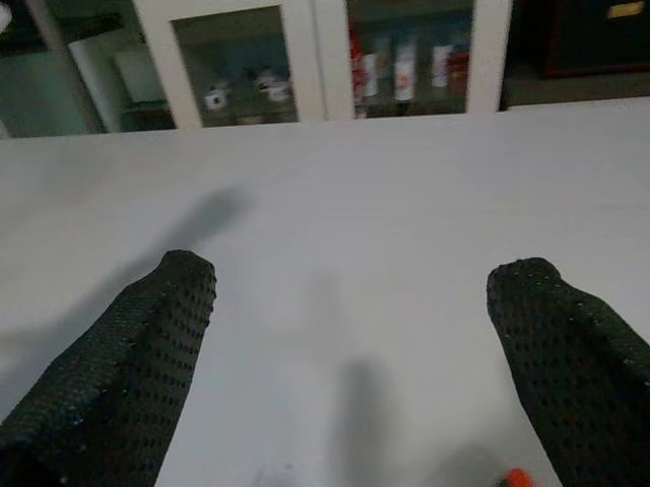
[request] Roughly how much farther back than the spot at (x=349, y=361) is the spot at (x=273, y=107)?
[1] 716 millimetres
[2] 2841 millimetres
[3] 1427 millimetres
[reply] 1
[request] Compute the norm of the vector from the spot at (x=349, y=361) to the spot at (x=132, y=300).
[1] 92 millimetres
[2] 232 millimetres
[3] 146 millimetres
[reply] 3
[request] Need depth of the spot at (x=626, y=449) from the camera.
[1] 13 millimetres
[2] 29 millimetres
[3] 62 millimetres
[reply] 3
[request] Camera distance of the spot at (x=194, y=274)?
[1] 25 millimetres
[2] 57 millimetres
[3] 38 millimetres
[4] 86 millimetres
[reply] 4
